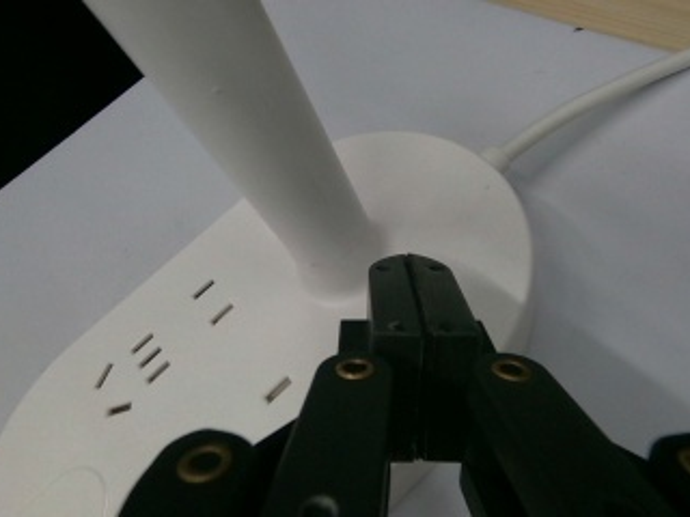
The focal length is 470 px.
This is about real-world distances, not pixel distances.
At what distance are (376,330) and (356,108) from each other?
0.17 meters

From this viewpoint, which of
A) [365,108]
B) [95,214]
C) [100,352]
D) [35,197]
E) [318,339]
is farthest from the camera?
[35,197]

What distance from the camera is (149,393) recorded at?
134mm

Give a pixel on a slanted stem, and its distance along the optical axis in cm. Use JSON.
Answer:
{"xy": [244, 130], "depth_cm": 8.1}

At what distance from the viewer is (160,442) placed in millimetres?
125

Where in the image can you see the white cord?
(645, 74)

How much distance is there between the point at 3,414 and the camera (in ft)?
0.63

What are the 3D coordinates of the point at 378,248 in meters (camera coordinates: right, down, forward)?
(0.009, -0.003, 0.130)

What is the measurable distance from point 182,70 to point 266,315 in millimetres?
78

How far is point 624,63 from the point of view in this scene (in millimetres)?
179

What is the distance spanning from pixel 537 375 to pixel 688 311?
0.09 m

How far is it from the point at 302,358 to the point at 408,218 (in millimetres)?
49

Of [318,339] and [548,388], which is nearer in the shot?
[548,388]

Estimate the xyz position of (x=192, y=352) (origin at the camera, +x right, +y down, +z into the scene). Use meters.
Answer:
(-0.044, 0.027, 0.137)

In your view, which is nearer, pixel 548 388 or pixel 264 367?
pixel 548 388

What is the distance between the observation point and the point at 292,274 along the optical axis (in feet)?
0.46

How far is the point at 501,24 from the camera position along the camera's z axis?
0.21 m

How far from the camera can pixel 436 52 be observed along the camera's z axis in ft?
0.72

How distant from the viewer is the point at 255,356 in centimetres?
12.9
